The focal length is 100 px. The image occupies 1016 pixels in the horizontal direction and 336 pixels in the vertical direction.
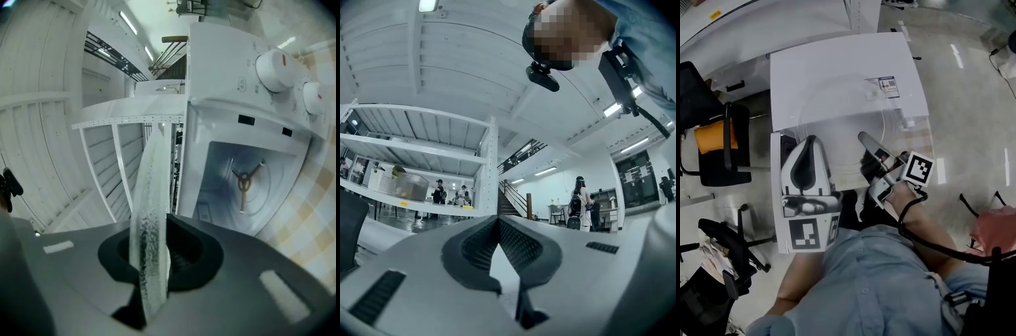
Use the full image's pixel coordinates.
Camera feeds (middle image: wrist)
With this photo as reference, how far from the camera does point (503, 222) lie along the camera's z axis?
0.09 metres

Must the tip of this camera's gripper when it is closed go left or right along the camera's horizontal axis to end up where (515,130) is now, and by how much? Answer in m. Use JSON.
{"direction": "right", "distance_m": 0.182}

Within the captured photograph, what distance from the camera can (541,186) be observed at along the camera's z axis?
4724 millimetres

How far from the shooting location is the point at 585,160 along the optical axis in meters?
3.29

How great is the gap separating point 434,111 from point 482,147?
0.65m

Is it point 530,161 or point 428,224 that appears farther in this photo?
point 530,161

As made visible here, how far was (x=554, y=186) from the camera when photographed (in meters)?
4.21

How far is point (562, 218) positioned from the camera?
10.683 ft

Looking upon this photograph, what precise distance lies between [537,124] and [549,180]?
2.96 metres

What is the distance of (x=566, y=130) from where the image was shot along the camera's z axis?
246.2cm

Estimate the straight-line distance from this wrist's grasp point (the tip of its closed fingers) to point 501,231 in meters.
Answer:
0.02

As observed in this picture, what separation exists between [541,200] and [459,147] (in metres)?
4.34

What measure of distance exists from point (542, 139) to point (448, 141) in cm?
214.5

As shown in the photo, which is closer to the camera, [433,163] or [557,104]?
[433,163]

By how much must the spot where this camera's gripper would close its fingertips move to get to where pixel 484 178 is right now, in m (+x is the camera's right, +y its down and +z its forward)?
(-0.187, 0.030, 0.688)

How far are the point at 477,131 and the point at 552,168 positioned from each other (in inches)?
151.96

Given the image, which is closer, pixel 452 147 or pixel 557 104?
pixel 452 147

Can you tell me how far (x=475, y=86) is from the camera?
138.6 cm

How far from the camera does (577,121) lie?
6.955ft

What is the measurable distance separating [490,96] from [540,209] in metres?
4.72

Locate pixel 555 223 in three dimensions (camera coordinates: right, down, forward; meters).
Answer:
(1.856, 2.103, 3.376)

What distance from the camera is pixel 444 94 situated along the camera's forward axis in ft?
4.61

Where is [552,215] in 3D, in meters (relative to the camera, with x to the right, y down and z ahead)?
(1.728, 1.812, 3.490)

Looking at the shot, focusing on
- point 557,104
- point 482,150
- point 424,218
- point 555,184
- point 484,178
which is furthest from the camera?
point 555,184

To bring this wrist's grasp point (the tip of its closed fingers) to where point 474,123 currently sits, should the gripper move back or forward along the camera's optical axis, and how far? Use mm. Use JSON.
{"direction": "forward", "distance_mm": 801}

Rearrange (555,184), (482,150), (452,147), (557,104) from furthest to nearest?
(555,184)
(557,104)
(452,147)
(482,150)

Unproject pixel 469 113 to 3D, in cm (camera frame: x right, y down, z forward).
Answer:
(-74.2, -108.0, 170.0)
